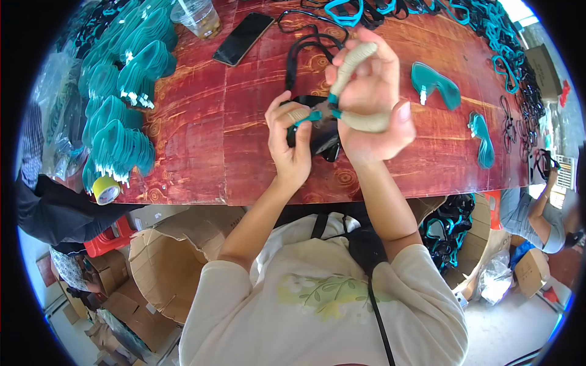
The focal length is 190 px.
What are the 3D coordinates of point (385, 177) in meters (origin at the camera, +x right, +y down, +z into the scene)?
(0.108, -0.014, 0.230)

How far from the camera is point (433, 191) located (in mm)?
362

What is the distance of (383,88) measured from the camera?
0.478ft

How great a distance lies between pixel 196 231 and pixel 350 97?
2.172ft

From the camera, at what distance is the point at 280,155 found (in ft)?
0.81

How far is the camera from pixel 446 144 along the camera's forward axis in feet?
1.15

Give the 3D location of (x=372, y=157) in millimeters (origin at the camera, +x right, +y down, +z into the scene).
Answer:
(62, -27, 160)

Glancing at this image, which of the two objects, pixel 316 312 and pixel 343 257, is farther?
pixel 343 257

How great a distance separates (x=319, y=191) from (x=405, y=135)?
0.25 metres

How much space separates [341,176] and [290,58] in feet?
0.80

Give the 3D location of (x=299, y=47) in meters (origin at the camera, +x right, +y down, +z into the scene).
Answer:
(-0.008, -0.286, 0.303)

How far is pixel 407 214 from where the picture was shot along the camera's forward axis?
0.28m

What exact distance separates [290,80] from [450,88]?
38.3 cm

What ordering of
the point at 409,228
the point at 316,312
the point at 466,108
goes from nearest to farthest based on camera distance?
the point at 316,312, the point at 409,228, the point at 466,108

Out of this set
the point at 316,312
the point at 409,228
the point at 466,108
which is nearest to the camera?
the point at 316,312

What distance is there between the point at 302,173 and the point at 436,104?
1.246ft

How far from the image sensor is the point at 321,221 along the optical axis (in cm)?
42.7

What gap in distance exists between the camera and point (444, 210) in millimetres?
615

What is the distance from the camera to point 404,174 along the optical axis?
35.6cm

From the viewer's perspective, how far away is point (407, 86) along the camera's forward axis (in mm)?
330

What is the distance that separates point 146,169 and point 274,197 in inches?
13.27
